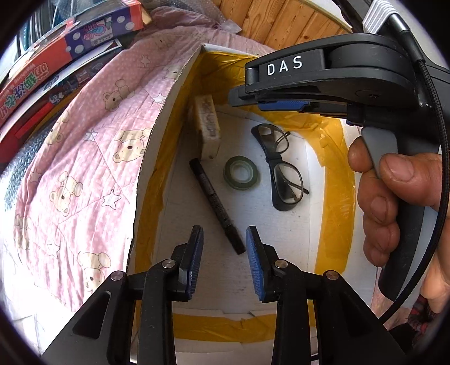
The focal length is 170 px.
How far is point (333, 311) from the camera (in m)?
0.04
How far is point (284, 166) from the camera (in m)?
0.26
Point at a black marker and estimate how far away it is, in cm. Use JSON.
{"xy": [215, 207], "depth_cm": 21.3}
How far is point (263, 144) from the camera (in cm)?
25.0
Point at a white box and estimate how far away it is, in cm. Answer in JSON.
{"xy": [158, 135], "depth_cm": 12.1}
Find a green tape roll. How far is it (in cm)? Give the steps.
Position in the image: (240, 173)
Opposite edges: (227, 160), (253, 186)
Apparent size = √((253 - 227)² + (186 - 160)²) = 37 px
Real size ≈ 5.0 cm
Distance from the camera = focal length × real size / apparent size = 170 × 5.0 / 37 = 23.0 cm
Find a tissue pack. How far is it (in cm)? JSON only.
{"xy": [207, 125], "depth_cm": 18.6}
